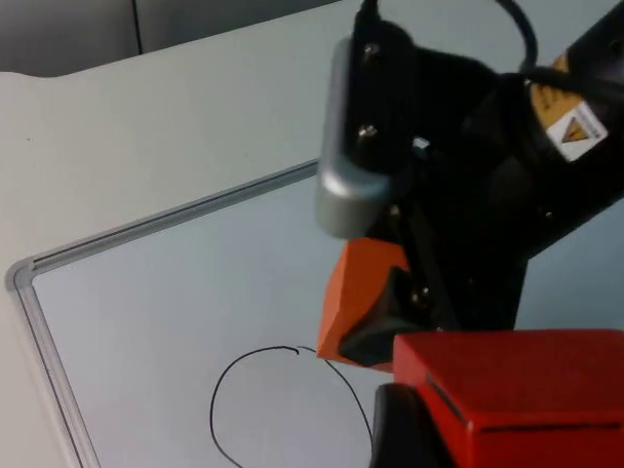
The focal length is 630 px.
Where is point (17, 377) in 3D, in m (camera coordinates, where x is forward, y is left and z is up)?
(0.442, 0.204, -0.100)

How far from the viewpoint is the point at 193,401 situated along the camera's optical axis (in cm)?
44.1

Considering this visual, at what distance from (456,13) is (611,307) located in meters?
0.400

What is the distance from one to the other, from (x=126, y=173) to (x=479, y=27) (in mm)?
443

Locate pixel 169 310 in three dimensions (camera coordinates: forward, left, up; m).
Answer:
(0.480, 0.108, -0.058)

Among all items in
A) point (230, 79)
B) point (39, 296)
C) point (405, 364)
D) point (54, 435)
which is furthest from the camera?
point (230, 79)

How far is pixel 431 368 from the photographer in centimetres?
11.3

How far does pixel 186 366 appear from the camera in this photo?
45.5 cm

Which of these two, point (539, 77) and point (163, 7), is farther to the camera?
point (163, 7)

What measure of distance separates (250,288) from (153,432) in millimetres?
129

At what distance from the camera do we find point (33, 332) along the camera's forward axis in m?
0.458

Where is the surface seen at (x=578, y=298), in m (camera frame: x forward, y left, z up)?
(0.525, -0.222, -0.054)

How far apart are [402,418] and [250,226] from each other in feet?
1.451

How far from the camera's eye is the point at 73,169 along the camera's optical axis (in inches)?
21.77

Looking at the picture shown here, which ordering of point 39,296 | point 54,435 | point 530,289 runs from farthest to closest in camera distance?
point 530,289
point 39,296
point 54,435

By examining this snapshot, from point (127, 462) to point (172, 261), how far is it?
157mm

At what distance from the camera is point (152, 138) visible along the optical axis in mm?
584

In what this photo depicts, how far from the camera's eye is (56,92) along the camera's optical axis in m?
0.605

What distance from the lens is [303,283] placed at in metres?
0.504

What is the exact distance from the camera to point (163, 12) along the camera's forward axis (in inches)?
27.40

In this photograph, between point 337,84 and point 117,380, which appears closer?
point 337,84

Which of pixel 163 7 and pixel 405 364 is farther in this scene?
pixel 163 7

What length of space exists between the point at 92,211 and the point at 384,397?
46.7 cm
